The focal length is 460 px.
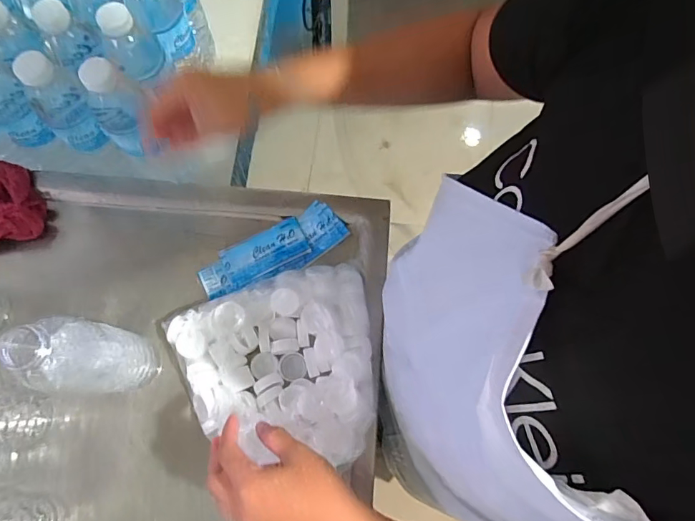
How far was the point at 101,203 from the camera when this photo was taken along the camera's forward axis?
55.2 centimetres

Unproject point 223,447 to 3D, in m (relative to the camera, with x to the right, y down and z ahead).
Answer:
(-0.105, 0.158, 0.385)

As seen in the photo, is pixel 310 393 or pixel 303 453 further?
pixel 310 393

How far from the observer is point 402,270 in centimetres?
37.7

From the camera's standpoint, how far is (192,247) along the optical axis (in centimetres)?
55.0

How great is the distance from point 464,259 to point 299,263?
0.889 ft

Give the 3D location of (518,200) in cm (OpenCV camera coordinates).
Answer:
(10.2, -3.6, 27.8)

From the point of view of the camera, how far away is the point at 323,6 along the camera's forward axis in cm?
131.3

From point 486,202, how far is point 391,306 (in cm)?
15.0

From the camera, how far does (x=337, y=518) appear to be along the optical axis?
33.7cm

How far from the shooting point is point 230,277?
20.86 inches

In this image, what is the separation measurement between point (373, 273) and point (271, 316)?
5.15 inches

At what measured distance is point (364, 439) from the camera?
47.2 cm

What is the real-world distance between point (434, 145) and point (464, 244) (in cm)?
117.3

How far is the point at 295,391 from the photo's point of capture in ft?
1.560

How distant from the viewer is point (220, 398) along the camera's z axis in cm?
47.4

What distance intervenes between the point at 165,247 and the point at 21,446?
257mm

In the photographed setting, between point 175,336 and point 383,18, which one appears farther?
point 383,18

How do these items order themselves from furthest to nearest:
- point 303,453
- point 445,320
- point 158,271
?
1. point 158,271
2. point 303,453
3. point 445,320

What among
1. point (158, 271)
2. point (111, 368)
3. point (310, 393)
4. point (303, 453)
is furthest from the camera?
point (158, 271)

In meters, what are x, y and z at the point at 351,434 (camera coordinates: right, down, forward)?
(0.003, 0.173, 0.455)

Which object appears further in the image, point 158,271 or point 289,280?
point 158,271

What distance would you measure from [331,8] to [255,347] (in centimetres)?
123.6
